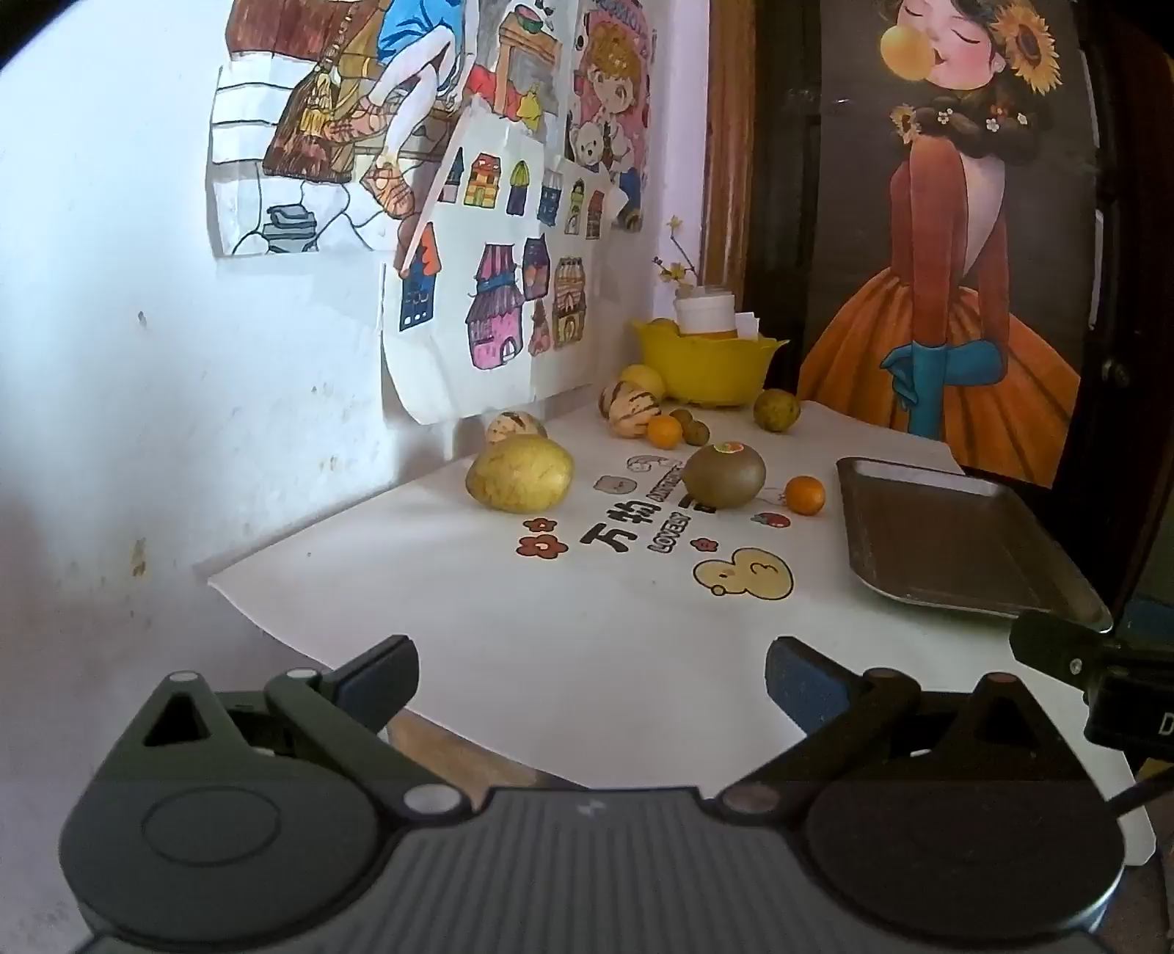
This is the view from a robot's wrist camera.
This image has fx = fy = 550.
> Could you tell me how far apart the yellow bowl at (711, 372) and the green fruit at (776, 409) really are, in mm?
Close to 101 mm.
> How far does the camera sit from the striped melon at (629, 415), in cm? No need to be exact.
It's 54 cm away.
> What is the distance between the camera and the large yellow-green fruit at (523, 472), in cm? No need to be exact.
Looks like 35 cm.
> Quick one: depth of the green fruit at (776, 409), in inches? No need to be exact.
24 in.
